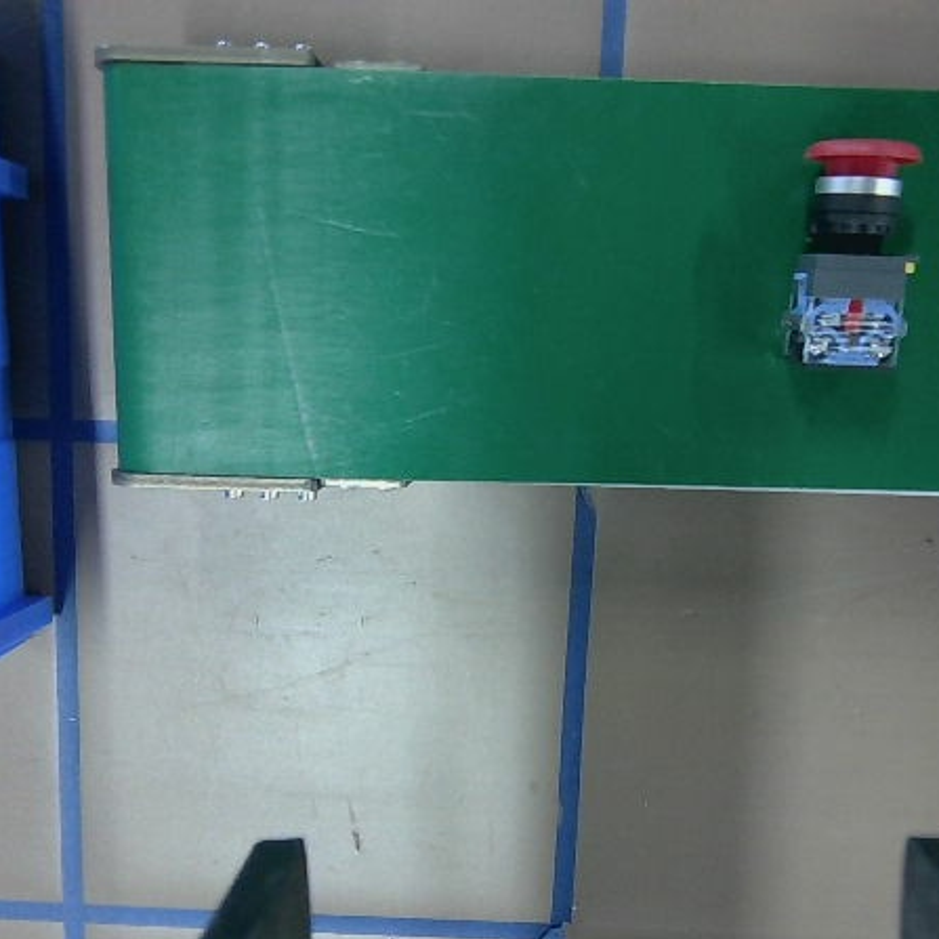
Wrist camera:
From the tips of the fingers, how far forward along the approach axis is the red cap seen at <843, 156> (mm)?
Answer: 205 mm
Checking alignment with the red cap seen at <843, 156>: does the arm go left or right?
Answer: right
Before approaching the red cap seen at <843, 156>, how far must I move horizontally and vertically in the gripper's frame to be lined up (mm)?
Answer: 94 mm to the right, then 160 mm up
